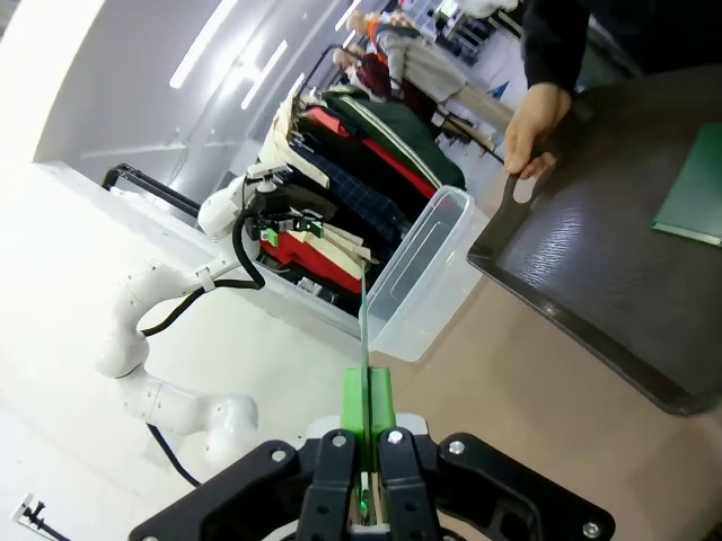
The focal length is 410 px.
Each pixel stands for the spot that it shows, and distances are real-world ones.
distance from point (24, 370) to point (244, 140) is roughly 4.58 metres
From the camera's viewpoint, the farther of point (411, 331) and point (46, 133) is point (46, 133).
Checking point (24, 370) against point (364, 423), the one with less depth is point (364, 423).
Point (425, 53) lies at roughly 2.68 metres from the camera.
The Euclidean distance from point (46, 133) to point (411, 331) measures 2.11 metres.
